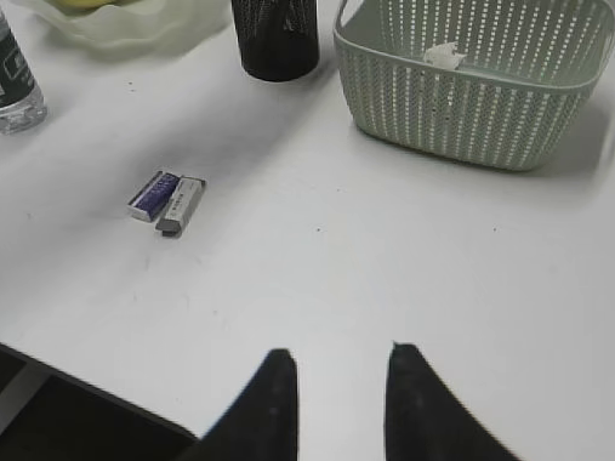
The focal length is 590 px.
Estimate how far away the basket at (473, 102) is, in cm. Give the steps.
True size ≈ 18.8 cm
Edge pixels: (342, 85), (594, 85)
Size in pixels = 594 - 342 = 252 px
Distance from the camera = focal length * true size / size in pixels = 590 * 18.8 / 252 = 44.0 cm
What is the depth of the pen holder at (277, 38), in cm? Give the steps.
True size ≈ 7.5 cm
Edge pixels: (238, 41), (318, 41)
Size in pixels = 318 - 238 = 80 px
Distance from the camera = focal length * true size / size in pixels = 590 * 7.5 / 80 = 55.3 cm
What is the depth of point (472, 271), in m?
0.420
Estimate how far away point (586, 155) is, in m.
0.493
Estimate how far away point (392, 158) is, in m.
0.496
